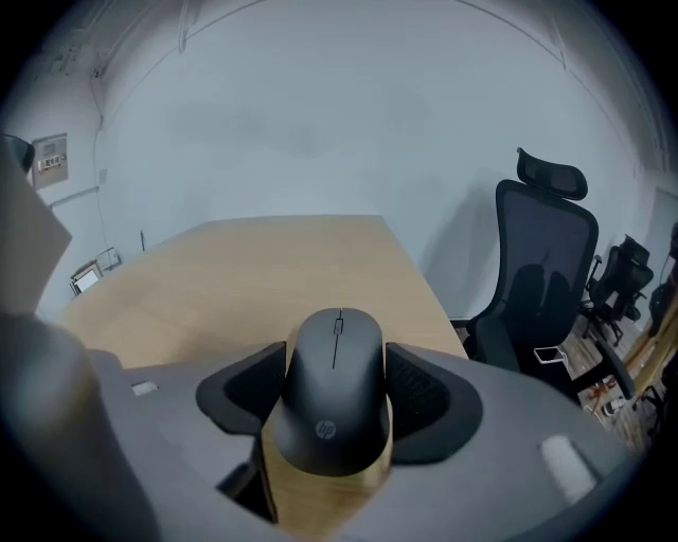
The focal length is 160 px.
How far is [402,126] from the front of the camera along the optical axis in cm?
49.2

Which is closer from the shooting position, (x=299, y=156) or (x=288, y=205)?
(x=299, y=156)

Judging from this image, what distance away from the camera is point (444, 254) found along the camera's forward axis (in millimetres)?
705

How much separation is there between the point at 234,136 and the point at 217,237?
1.716 feet

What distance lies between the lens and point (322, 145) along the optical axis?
0.565m

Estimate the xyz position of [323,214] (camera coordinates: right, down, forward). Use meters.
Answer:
(-0.053, -0.235, 0.693)

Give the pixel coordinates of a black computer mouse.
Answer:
[335,393]

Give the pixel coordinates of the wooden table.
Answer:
(265, 274)

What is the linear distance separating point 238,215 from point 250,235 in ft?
1.269

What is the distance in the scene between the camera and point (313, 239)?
413 mm

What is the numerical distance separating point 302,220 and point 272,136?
1.363 ft

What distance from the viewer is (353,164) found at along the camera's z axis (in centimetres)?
59.0

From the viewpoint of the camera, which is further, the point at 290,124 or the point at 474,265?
the point at 474,265

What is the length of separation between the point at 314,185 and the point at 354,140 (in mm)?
252

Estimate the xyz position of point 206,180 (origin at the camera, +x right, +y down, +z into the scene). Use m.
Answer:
(-0.692, -0.464, 0.659)

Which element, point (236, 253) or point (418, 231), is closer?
point (236, 253)

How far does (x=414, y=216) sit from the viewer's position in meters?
0.651

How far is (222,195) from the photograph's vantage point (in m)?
0.693

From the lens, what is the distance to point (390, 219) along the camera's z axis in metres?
0.672
